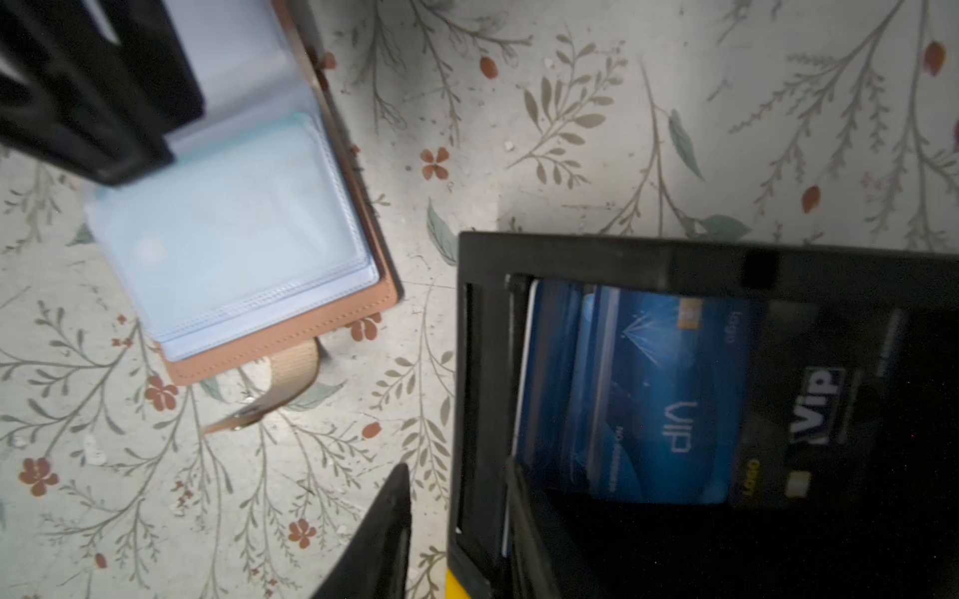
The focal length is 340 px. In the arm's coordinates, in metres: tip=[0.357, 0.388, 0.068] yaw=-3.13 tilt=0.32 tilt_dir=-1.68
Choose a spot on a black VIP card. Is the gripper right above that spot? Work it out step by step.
Black VIP card: pixel (820, 414)
Spot straight below the gripper: (464, 450)
Error right in the picture ≈ 0.141 m
Error up in the picture ≈ 0.002 m
Picture right, in the arm's axes = (cos(yaw), sin(yaw)) = (cos(-3.13), sin(-3.13)) = (-1.000, -0.012)
Picture up, in the arm's axes = (-sin(yaw), cos(yaw)) = (0.012, -1.000)
Move = error right × picture right + error up × picture up = 0.141 × (-1.000, -0.012) + 0.002 × (0.012, -1.000) = (-0.141, -0.004) m
Goal = tip + move = (0.357, 0.388) + (-0.141, -0.004) = (0.216, 0.384) m
Distance to move = √((-0.141)² + (-0.004)²) = 0.141 m
Lined up (within 0.02 m)? 0.141 ≥ 0.02, so no
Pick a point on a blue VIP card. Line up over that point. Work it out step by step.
Blue VIP card: pixel (649, 393)
Spot straight below the gripper: (464, 450)
Error right in the picture ≈ 0.072 m
Error up in the picture ≈ 0.010 m
Picture right, in the arm's axes = (cos(yaw), sin(yaw)) = (cos(-3.13), sin(-3.13)) = (-1.000, -0.012)
Picture up, in the arm's axes = (-sin(yaw), cos(yaw)) = (0.012, -1.000)
Move = error right × picture right + error up × picture up = 0.072 × (-1.000, -0.012) + 0.010 × (0.012, -1.000) = (-0.072, -0.011) m
Goal = tip + move = (0.357, 0.388) + (-0.072, -0.011) = (0.285, 0.377) m
Distance to move = √((-0.072)² + (-0.011)²) = 0.073 m
Lined up before moving (within 0.02 m)? 0.073 ≥ 0.02, so no
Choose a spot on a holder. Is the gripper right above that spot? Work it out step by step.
Holder: pixel (233, 223)
Spot straight below the gripper: (464, 450)
Error right in the picture ≈ -0.087 m
Error up in the picture ≈ 0.069 m
Picture right, in the arm's axes = (cos(yaw), sin(yaw)) = (cos(-3.13), sin(-3.13)) = (-1.000, -0.012)
Picture up, in the arm's axes = (-sin(yaw), cos(yaw)) = (0.012, -1.000)
Move = error right × picture right + error up × picture up = -0.087 × (-1.000, -0.012) + 0.069 × (0.012, -1.000) = (0.088, -0.068) m
Goal = tip + move = (0.357, 0.388) + (0.088, -0.068) = (0.445, 0.320) m
Distance to move = √(0.088² + (-0.068)²) = 0.111 m
Lined up (within 0.02 m)? 0.111 ≥ 0.02, so no
